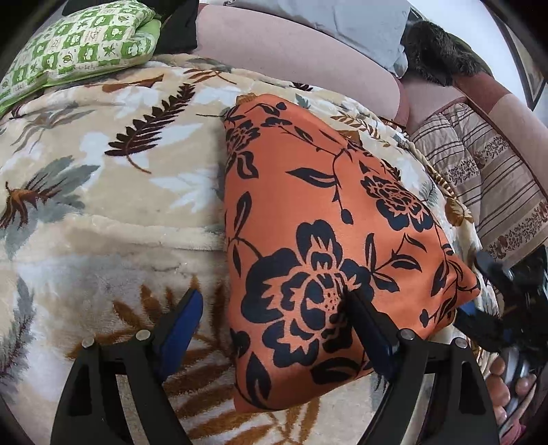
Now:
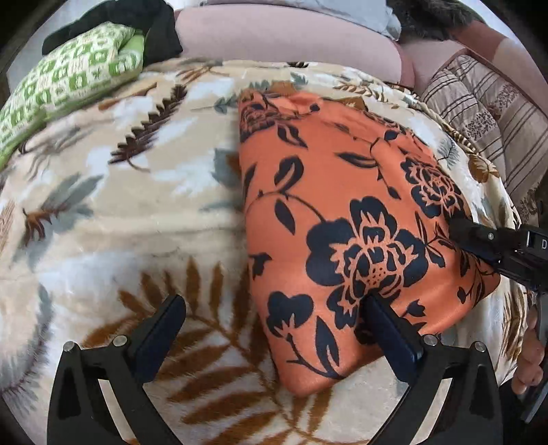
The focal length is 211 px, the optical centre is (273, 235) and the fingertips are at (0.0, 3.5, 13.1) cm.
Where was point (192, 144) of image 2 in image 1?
[195, 153]
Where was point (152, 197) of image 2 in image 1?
[151, 204]
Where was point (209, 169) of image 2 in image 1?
[212, 185]
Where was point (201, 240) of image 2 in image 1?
[201, 259]
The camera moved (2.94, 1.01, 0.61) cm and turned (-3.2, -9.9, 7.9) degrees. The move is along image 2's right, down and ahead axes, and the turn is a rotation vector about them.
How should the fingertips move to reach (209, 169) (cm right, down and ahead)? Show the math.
Match in image 1: (212, 185)
Lens distortion: small
Corrected for the turn = (212, 185) rotated by (3.2, 9.9, -7.9) degrees = (242, 181)
Disparity in x = 242 - 209 = 33 px
Pixels from centre = 242 - 273 = -31 px
Depth = (focal length * move right - pixels from centre * move ahead) / disparity = (211 * 2.94 - (-31) * 0.61) / 33 = (620.34 - (-18.91)) / 33 = 639.25 / 33 = 19.4 cm
Right of the camera ≈ -6.3 cm
Down from the camera ≈ -6.5 cm
Offset = (right, down, depth) - fingertips = (-6.3, -6.5, 19.4) - (0.0, 3.5, 13.1) = (-6.3, -10.0, 6.3) cm
Is that point where the fingertips would close? no
